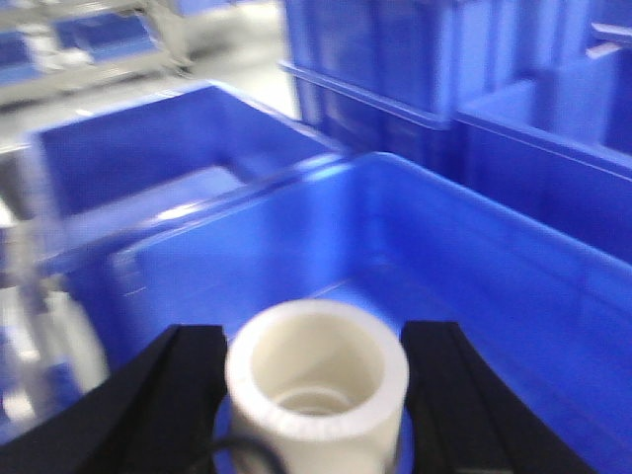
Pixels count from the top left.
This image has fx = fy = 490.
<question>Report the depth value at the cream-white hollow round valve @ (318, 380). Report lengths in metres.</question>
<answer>Roughly 0.120 metres from the viewpoint.</answer>
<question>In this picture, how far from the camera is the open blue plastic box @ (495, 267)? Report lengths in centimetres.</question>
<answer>Depth: 46.8 centimetres.</answer>
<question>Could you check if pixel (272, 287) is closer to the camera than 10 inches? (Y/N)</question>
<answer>N</answer>
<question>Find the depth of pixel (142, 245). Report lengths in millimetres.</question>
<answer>Pixel (142, 245) sits about 473 millimetres away.</answer>
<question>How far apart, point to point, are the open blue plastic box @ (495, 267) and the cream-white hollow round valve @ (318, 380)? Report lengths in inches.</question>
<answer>I'd say 15.4 inches.</answer>
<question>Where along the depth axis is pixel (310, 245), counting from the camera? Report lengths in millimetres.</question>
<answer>About 566 millimetres from the camera.</answer>
